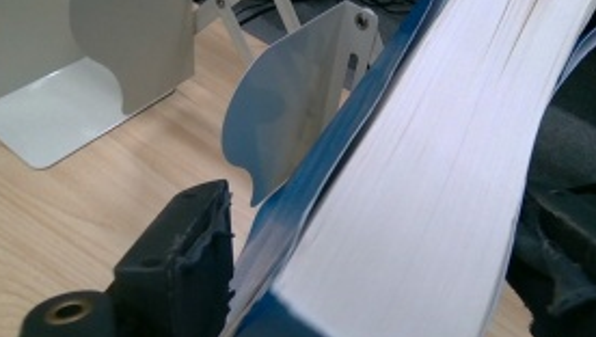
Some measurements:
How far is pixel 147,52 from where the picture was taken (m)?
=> Around 0.35 m
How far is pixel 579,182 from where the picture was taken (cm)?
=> Around 130 cm
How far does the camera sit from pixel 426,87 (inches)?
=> Around 4 in
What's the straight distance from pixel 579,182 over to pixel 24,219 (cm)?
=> Around 139 cm
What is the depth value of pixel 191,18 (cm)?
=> Around 37 cm
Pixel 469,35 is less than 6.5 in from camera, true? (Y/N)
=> Y
